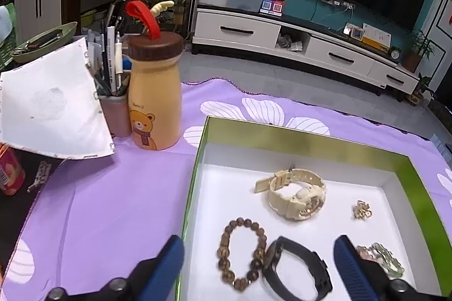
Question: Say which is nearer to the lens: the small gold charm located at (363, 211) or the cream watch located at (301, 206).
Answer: the cream watch

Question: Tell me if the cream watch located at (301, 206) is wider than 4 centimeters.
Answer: yep

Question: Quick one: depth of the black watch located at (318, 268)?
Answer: 21 centimeters

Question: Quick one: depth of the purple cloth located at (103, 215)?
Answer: 21 centimeters

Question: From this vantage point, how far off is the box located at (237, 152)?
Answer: 27 centimeters

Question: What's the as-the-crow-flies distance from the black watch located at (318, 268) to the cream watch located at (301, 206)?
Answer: 7 centimeters

